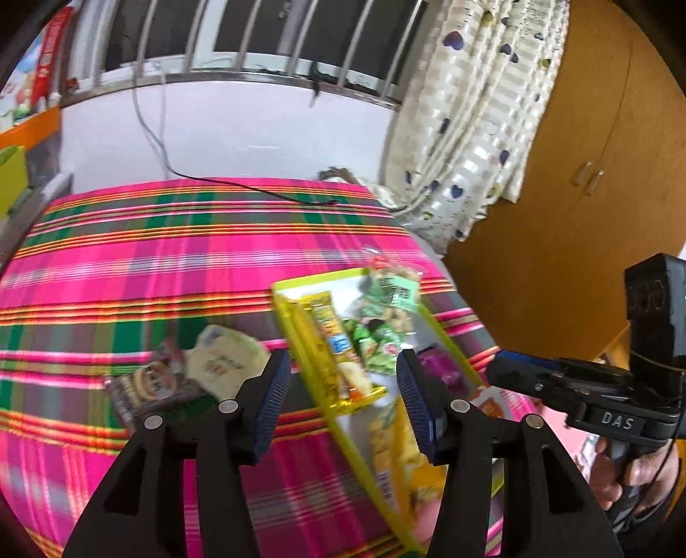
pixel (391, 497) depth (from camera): 127 mm
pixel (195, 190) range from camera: 409 mm
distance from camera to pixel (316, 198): 495 mm
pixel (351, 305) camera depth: 307 mm
